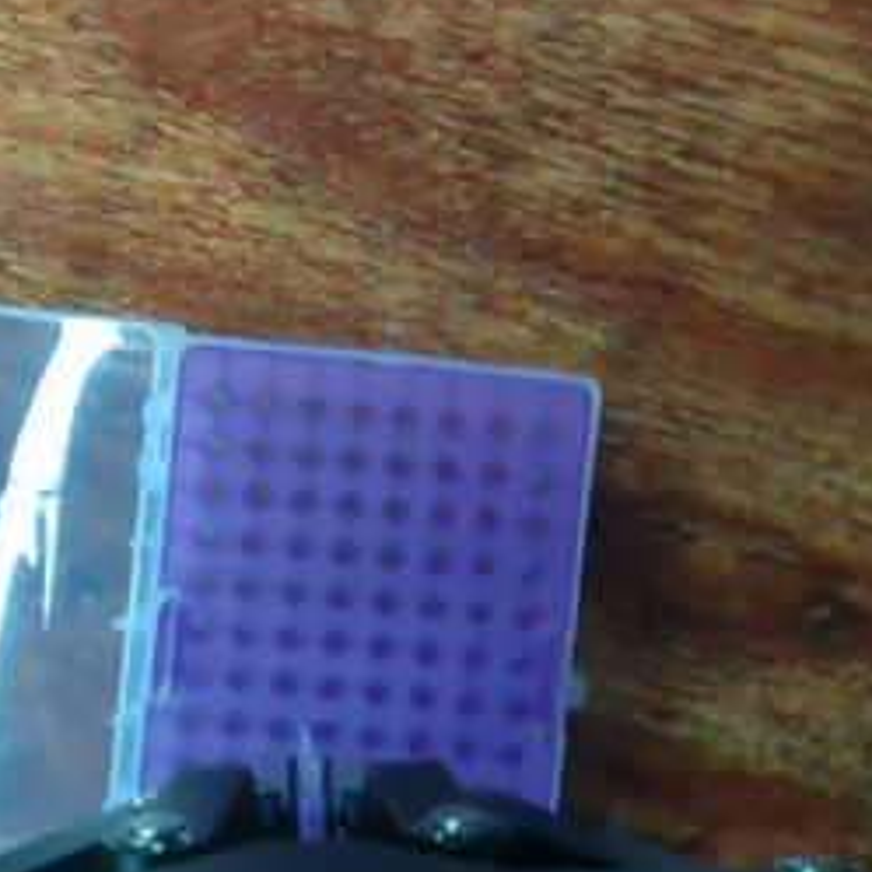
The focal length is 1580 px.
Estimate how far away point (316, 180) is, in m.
0.35
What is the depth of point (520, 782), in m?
0.30
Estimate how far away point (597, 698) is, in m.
0.35
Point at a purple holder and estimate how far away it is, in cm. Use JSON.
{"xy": [376, 471], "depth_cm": 30.3}
